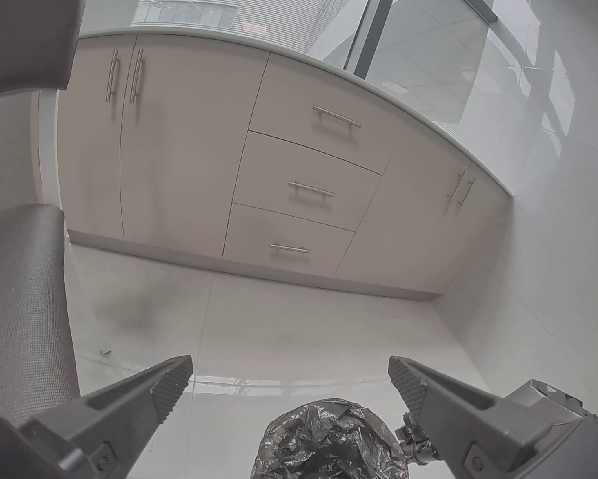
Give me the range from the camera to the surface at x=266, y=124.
Around 54.3 cm.
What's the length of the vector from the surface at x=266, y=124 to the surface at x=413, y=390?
Around 62.4 cm, point to point.
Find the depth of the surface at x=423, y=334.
I'd estimate 90.4 cm.
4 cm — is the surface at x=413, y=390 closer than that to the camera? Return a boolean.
false
